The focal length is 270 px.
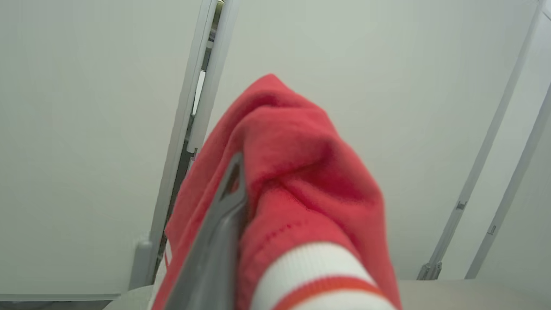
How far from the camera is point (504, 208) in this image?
98.1 centimetres

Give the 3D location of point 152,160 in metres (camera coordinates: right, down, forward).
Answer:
(-0.288, 0.013, 0.601)

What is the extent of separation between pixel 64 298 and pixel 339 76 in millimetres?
895

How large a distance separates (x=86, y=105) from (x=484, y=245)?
135.1cm

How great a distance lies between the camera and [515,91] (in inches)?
37.95

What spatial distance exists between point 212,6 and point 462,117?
2.976 ft

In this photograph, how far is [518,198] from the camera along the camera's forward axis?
0.943m

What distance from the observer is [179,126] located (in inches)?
23.83

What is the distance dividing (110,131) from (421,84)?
2.866 feet

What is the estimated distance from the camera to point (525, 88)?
0.941 metres

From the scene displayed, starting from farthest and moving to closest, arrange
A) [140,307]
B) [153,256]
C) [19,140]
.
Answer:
[153,256] > [19,140] > [140,307]

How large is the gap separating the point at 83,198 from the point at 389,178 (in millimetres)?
880

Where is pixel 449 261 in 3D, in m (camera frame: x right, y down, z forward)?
(0.725, 0.448, 1.148)

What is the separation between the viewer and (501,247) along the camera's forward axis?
974 millimetres

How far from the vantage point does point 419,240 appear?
1090 millimetres

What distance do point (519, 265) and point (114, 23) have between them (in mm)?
1360

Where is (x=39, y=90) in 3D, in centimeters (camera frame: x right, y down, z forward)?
(-45.8, -12.6, 47.0)

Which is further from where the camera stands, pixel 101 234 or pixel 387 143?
pixel 387 143

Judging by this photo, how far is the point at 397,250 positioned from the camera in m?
1.054

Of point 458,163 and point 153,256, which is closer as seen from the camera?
point 153,256

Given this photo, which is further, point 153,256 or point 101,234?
point 153,256

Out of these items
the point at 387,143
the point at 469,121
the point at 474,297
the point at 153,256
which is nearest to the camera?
the point at 474,297

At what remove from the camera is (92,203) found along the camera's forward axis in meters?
0.574
